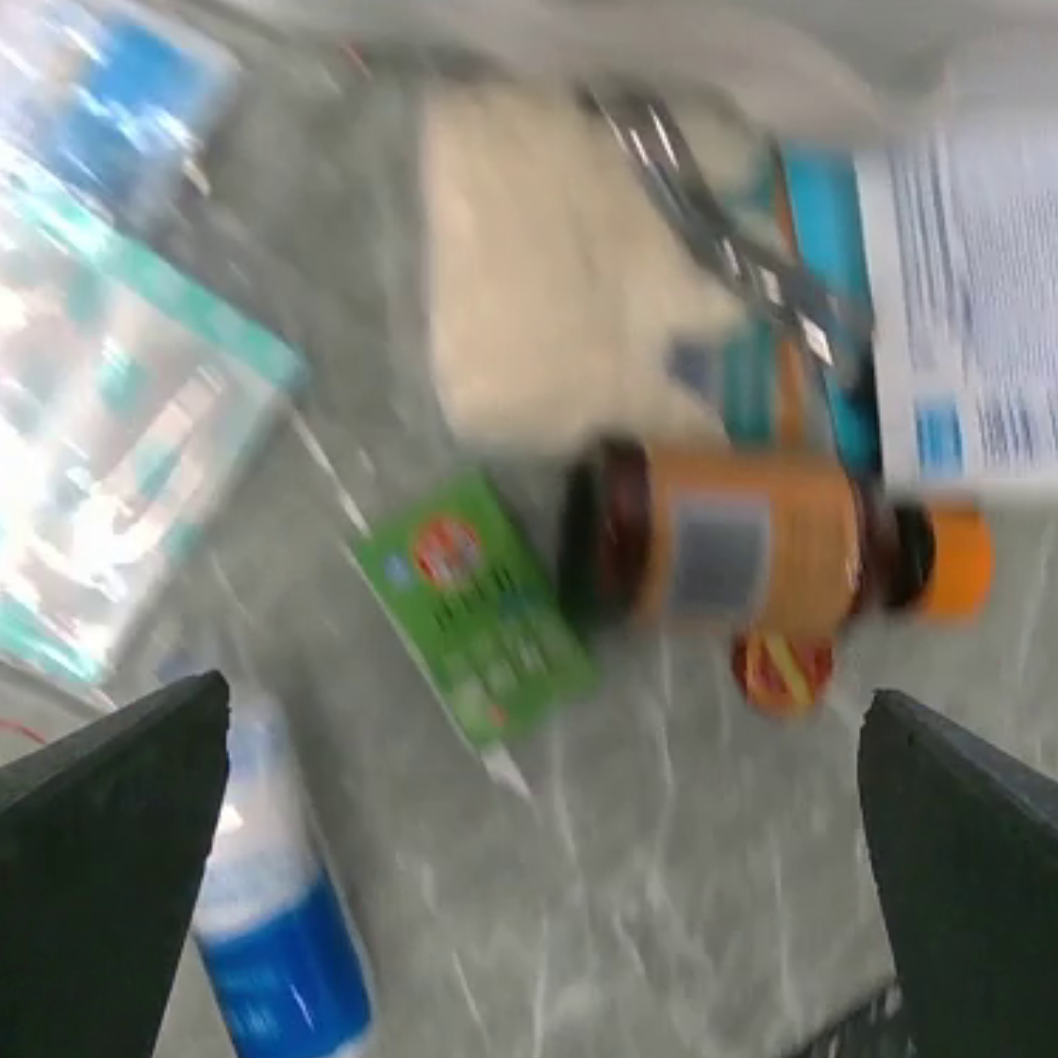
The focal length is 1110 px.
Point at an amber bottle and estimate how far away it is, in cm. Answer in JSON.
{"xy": [717, 538], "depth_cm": 23.8}
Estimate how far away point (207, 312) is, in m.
0.235
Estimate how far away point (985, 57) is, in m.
0.227
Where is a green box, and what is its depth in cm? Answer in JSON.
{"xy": [454, 570], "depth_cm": 25.2}
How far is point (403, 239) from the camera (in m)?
0.259
